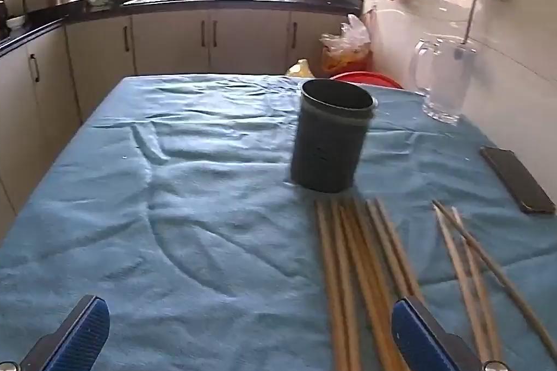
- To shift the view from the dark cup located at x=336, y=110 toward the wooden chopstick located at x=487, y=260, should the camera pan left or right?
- right
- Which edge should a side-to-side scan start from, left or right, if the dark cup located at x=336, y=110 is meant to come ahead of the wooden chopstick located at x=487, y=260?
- left
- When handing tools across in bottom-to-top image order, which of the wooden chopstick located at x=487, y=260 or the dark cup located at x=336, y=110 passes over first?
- the wooden chopstick
